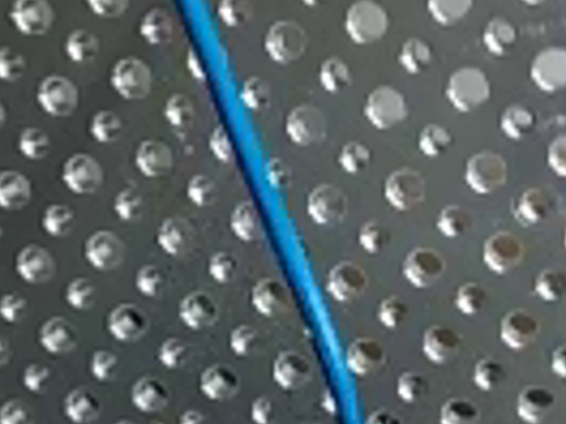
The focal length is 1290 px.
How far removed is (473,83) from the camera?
11.97 inches

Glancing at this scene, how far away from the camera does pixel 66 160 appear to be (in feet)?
1.09

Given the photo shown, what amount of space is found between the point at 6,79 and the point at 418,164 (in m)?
0.10

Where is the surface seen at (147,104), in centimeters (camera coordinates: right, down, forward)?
(-3.3, -2.6, 32.4)

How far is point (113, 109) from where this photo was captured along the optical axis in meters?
0.33

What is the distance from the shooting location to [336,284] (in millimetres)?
324

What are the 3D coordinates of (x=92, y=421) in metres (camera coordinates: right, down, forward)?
(-0.051, 0.057, 0.348)

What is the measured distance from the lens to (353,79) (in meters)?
0.31

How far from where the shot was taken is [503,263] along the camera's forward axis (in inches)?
12.24

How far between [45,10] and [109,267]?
65mm

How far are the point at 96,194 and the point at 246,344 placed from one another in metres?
0.05

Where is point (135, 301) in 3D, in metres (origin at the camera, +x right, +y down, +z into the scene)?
(-0.038, 0.023, 0.336)

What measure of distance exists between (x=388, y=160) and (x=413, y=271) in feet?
0.09

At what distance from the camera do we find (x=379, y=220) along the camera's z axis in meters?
0.32

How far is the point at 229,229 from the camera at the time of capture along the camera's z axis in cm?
32.5

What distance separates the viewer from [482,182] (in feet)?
1.01

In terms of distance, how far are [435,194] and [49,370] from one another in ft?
0.38

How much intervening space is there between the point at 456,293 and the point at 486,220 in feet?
0.07

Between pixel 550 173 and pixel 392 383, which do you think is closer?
pixel 550 173
